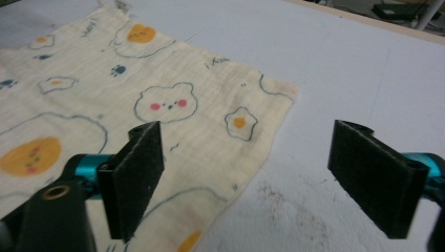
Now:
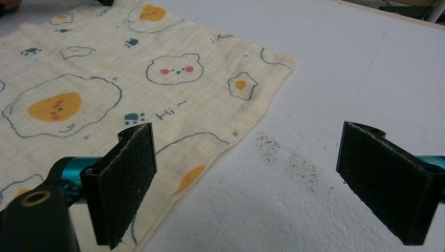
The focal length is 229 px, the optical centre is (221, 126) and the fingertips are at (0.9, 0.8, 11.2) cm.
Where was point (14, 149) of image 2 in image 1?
out of view
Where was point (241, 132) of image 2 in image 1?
[242, 184]
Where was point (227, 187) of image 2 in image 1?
out of view
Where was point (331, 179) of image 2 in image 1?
[343, 239]
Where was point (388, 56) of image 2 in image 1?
[395, 79]
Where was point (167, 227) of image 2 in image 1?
out of view
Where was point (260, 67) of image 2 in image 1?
[260, 99]
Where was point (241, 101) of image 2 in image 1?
[241, 143]
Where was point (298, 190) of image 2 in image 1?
out of view
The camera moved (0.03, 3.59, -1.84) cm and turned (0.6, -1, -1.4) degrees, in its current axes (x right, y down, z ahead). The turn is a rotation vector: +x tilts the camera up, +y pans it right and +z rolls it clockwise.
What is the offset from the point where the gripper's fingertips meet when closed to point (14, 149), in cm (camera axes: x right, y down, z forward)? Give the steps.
Same point in image 1: out of view, so can't triangulate
Depth ≈ 15.7 cm
Right of the camera ≈ -14.4 cm
Down from the camera ≈ 1.6 cm
Offset = (right, down, depth) - fingertips = (-14.4, 1.6, 15.7) - (0.9, 0.8, 11.2) = (-15.3, 0.8, 4.5) cm
Between the fingers? no
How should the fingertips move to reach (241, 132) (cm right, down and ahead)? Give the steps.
Same point in image 1: (242, 184)
Lens distortion: small
With the camera's turn undone = (242, 184) rotated by (-0.6, 1, 1.4) degrees = (245, 187)
Shift in y = 187 - 132 = 55 px
Pixels from centre = 187 - 126 = 61 px
Depth = (focal length × move down - pixels from centre × move ahead) / shift = (229 × 3.59 - 61 × (-1.84)) / 55 = (822.11 - (-112.24)) / 55 = 934.35 / 55 = 17.0 cm
Right of the camera = (x - centre x) × depth / focal length = (241 - 221) × 17.0 / 229 = 1.5 cm
Down from the camera = (y - centre y) × depth / focal length = (132 - 126) × 17.0 / 229 = 0.4 cm
Offset = (right, down, depth) - fingertips = (1.5, 0.4, 17.0) - (0.9, 0.8, 11.2) = (0.6, -0.4, 5.8) cm
Between the fingers? no
